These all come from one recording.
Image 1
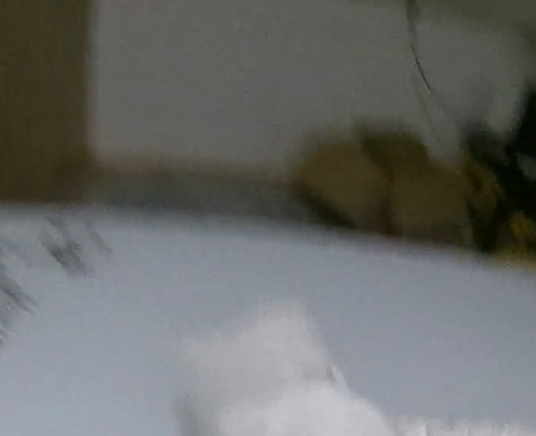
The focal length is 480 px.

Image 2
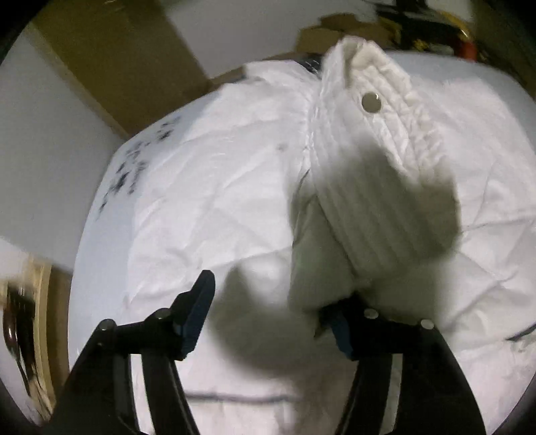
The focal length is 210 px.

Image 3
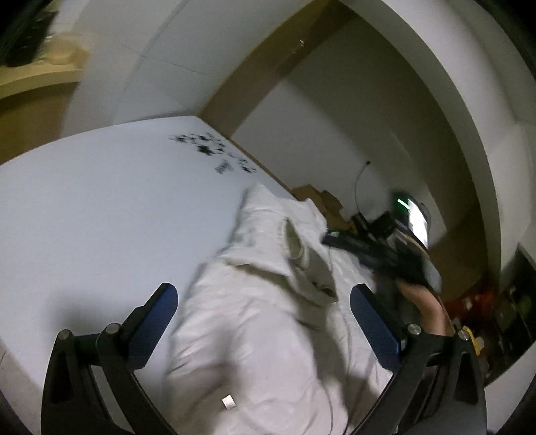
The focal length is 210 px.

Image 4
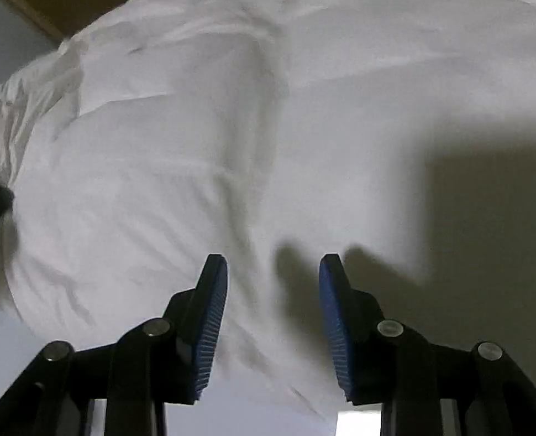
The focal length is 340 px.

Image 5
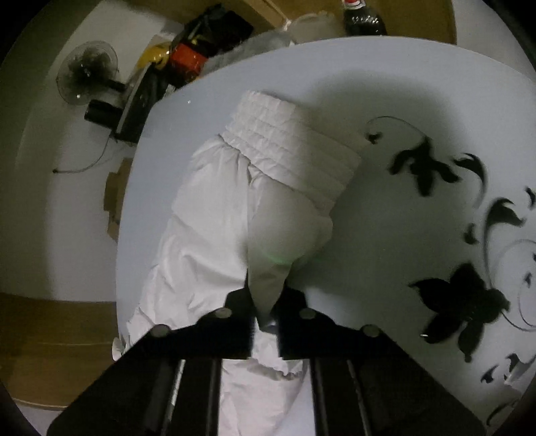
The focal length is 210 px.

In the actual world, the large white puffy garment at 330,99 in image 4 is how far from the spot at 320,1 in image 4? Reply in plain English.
It comes to 0.09 m.

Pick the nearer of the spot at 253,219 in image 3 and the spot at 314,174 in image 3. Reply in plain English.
Should be the spot at 253,219 in image 3.

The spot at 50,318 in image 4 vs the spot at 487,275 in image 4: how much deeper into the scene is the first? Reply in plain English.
By about 0.10 m.

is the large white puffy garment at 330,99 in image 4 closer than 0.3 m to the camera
Yep

